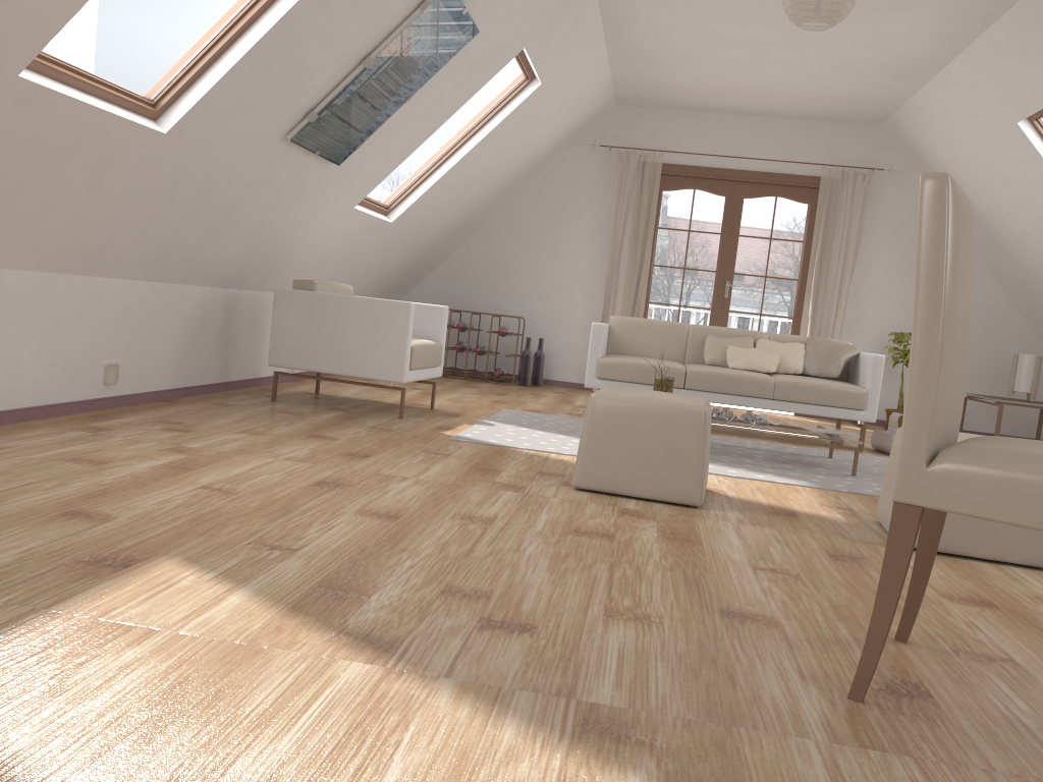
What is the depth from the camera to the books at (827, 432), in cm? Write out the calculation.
Edges: (803, 429), (858, 435)
Physical size parallel to the image plane: about 30.5 cm
Size in pixels = sqrt((858 - 803)^2 + (435 - 429)^2) = 55 px
Focal length: about 900 px
Depth = focal length * physical size / size in pixels = 900 * 30.5 / 55 = 499.1 cm
